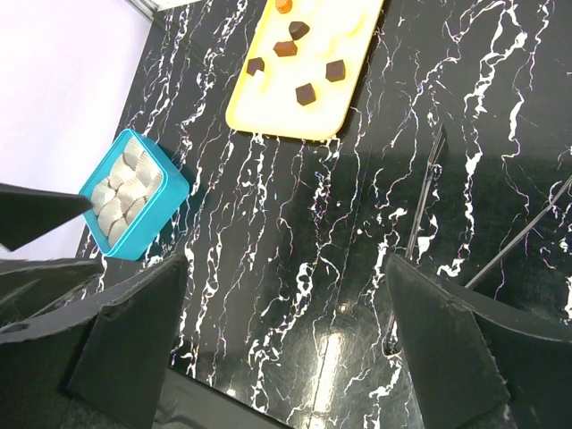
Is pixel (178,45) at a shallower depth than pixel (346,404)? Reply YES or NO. NO
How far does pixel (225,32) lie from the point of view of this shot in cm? The depth is 67.8 cm.
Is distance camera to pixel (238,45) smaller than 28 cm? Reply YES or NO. NO
